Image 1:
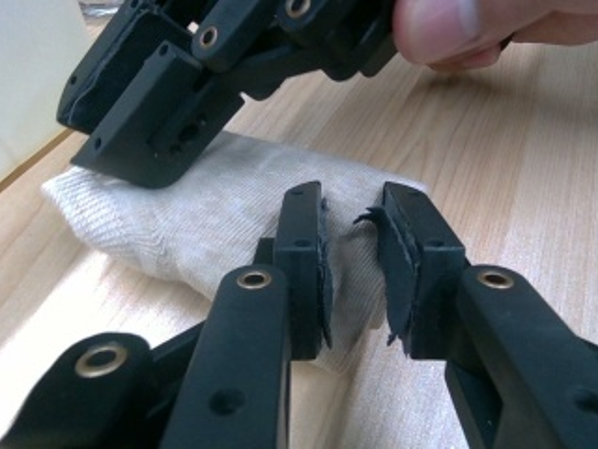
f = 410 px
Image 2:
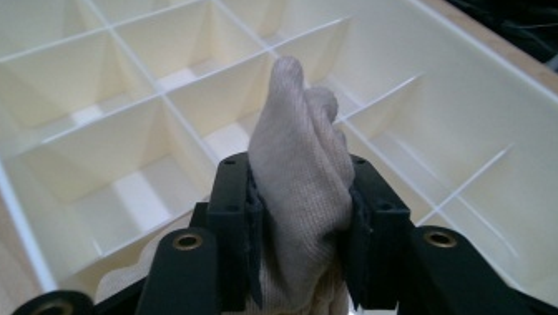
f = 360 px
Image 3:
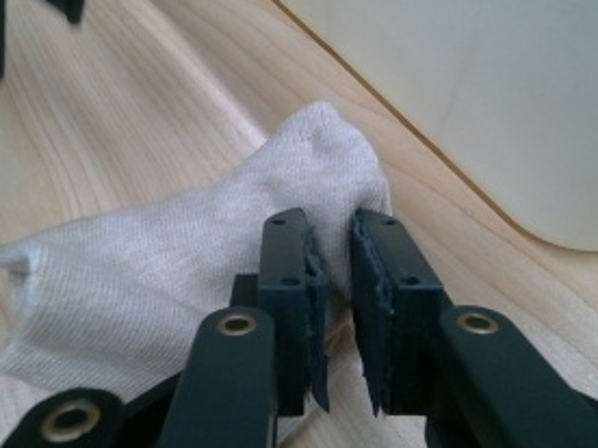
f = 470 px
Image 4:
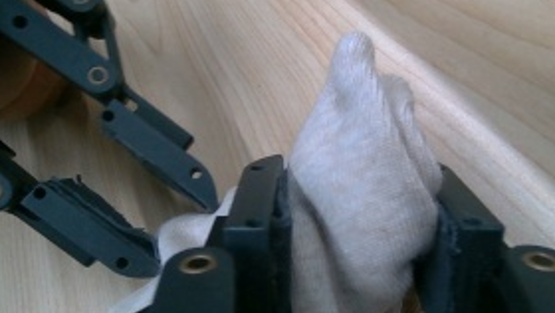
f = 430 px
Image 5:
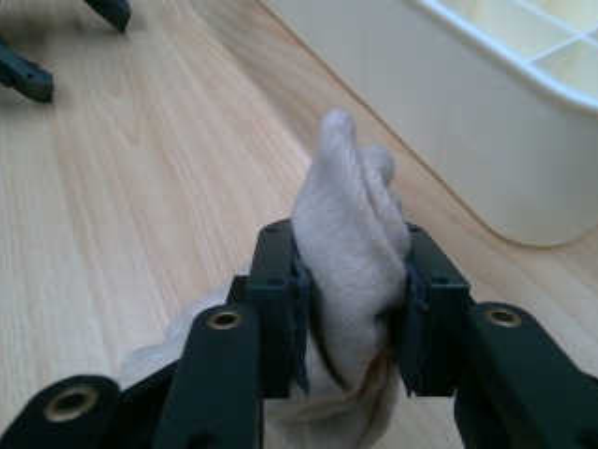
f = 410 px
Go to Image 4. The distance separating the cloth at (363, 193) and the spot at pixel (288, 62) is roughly 9 cm.
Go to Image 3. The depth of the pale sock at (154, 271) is 9 cm.
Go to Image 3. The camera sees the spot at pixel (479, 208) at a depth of 14 cm.
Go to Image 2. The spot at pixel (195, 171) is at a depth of 18 cm.
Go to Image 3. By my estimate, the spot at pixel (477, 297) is 13 cm from the camera.
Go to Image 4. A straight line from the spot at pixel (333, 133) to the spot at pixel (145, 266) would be 6 cm long.
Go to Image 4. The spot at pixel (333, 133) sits 8 cm from the camera.
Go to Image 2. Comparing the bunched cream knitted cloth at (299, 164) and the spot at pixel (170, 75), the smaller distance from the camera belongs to the bunched cream knitted cloth at (299, 164).
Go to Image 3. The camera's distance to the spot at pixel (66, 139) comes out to 15 cm.
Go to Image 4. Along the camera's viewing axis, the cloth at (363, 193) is 8 cm out.
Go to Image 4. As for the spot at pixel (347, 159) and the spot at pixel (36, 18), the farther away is the spot at pixel (36, 18).
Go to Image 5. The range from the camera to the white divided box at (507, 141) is 13 cm.
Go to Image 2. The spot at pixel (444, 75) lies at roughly 19 cm from the camera.
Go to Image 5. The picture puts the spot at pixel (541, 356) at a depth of 6 cm.
